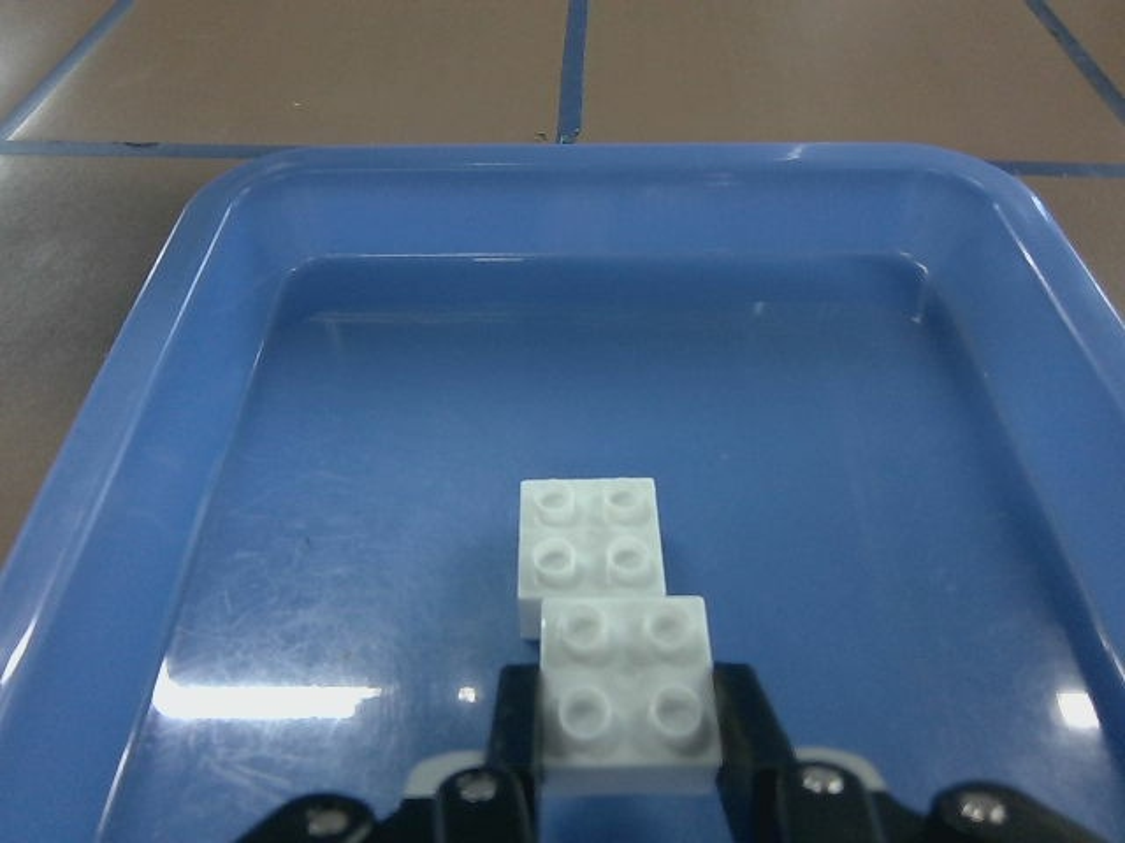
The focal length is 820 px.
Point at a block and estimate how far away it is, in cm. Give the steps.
Location: (587, 531)
Opposite edges: (518, 559), (661, 556)
Size in the image = √((661 − 518)² + (559 − 556)²) = 143 px
Physical size ≈ 3.1 cm
Depth = focal length × physical size / size in the image = 820 × 3.1 / 143 = 17.8 cm
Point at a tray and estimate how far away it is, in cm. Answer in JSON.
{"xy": [853, 350], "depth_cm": 25.3}
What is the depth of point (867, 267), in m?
0.28
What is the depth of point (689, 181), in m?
0.27
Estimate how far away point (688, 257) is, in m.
0.28
